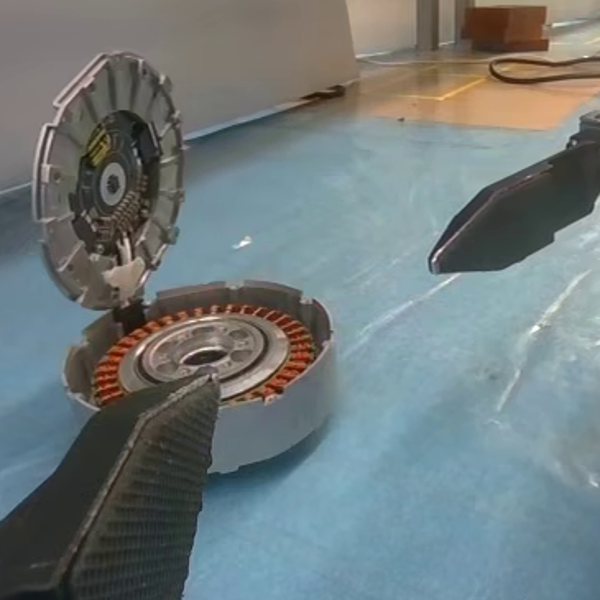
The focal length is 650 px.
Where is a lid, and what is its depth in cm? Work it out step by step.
Location: (109, 160)
Edges: (108, 53), (108, 308)
Size in the image = 308 - 53 = 255 px
Physical size ≈ 8.8 cm
Distance from the camera = focal length * physical size / size in the image = 650 * 8.8 / 255 = 22.4 cm
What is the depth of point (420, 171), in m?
0.507
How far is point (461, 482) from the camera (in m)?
0.204
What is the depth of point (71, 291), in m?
0.215
